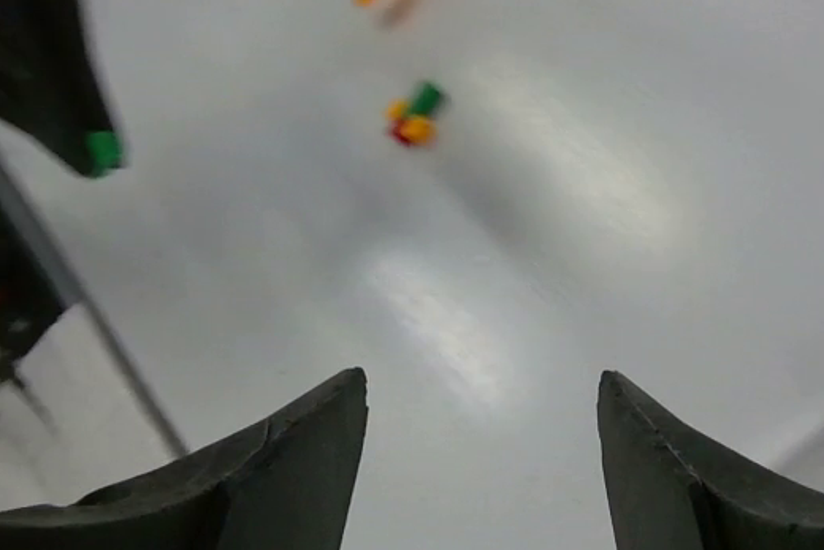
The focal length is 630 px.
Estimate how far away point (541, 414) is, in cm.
40.2
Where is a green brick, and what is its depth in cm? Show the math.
Location: (102, 148)
Edge pixels: (102, 132), (108, 173)
Span in pixels = √((108 − 102)² + (173 − 132)²) = 41 px
Actual span ≈ 1.6 cm
Depth = focal length × actual span / span in pixels = 630 × 1.6 / 41 = 24.6 cm
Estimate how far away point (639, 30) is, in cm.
40.0
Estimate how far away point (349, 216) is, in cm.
46.3
